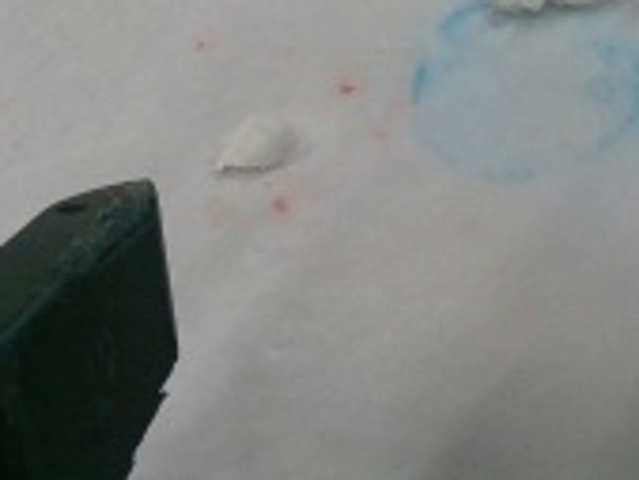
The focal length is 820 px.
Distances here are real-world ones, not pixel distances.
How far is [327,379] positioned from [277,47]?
0.266 ft

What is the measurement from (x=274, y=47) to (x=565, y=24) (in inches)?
2.49

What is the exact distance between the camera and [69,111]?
197mm

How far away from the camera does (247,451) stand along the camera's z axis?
5.32 inches

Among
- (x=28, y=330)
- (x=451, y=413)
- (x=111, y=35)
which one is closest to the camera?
(x=28, y=330)

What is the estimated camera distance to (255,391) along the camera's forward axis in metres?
0.14

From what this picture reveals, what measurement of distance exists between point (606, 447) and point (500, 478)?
0.64 inches

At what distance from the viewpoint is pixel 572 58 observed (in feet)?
0.51

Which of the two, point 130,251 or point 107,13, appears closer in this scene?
point 130,251

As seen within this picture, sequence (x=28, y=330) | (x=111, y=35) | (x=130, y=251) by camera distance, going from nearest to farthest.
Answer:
(x=28, y=330), (x=130, y=251), (x=111, y=35)

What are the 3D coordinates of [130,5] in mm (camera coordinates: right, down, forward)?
(-45, -57, 211)

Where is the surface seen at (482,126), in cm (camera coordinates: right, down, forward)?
(3.1, -2.1, 15.3)

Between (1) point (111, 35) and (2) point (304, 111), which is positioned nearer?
(2) point (304, 111)

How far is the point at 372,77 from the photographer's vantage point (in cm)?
17.0

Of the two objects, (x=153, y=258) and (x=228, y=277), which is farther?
(x=228, y=277)

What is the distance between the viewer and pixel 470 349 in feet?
0.43

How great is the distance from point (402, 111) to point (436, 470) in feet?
0.24

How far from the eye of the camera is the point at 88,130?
19.1 centimetres

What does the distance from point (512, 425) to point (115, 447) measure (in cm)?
5.9

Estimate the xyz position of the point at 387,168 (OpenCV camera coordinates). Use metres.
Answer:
(0.013, -0.014, 0.156)

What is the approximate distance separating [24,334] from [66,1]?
162 millimetres

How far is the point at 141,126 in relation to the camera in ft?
0.61

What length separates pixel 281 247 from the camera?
6.10 inches
